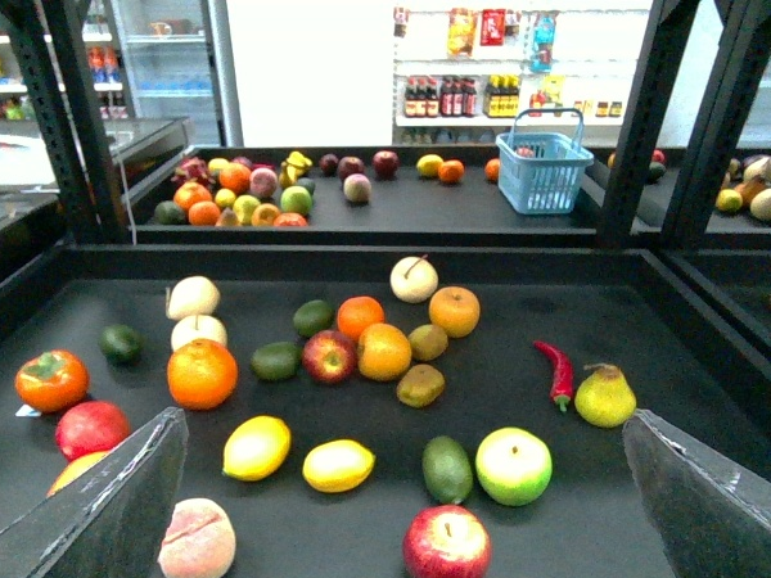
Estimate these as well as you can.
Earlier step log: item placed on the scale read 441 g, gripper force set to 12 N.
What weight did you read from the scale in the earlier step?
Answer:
The scale read 441 g.
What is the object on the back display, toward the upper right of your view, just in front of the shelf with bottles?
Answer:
It is a light blue shopping basket with a handle.
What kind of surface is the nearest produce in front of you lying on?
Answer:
A dark, flat display surface
Would a 100 millimeters advance of the TCP along its approach vector fall short of the red apple @ column 446, row 550? (Y/N)
Answer:
Y.
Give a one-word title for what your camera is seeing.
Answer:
Groceries
